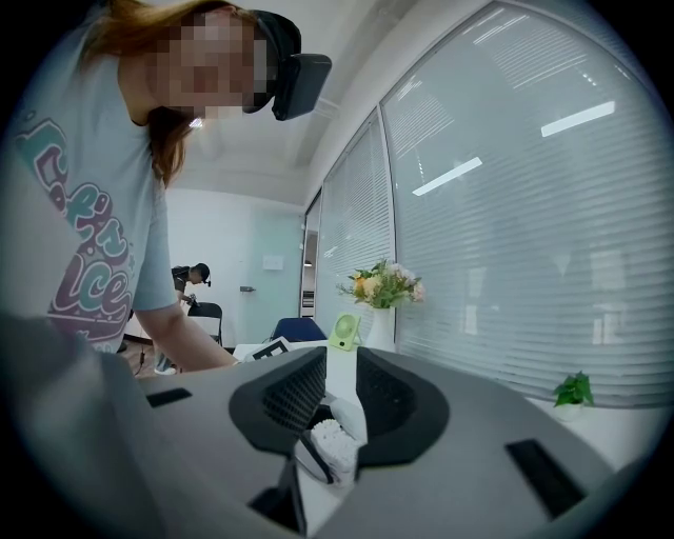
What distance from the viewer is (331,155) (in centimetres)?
153.8

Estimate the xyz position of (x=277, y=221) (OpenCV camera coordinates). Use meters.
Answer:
(-1.020, -0.793, 2.352)

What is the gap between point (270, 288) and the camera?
219.4 cm

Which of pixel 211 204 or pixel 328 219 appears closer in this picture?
pixel 328 219

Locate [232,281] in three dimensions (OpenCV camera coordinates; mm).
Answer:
(-1558, 145, 1990)

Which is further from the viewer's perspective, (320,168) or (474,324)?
(320,168)

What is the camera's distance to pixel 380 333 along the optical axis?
0.47 m

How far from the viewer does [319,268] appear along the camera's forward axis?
1.55 meters

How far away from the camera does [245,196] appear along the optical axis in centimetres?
218.3

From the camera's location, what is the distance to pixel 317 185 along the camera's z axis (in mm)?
1895

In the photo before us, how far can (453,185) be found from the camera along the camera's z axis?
1.407ft

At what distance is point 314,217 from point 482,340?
242.3cm

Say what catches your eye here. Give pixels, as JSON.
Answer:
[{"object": "swab heads", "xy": [333, 442]}]

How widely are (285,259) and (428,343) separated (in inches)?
87.49

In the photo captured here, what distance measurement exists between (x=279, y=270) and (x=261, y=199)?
1.21 meters

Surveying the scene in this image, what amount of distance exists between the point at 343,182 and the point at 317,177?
37.29 inches

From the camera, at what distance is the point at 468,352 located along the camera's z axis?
357 millimetres

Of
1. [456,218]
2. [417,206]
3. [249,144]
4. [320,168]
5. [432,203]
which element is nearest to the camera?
[456,218]
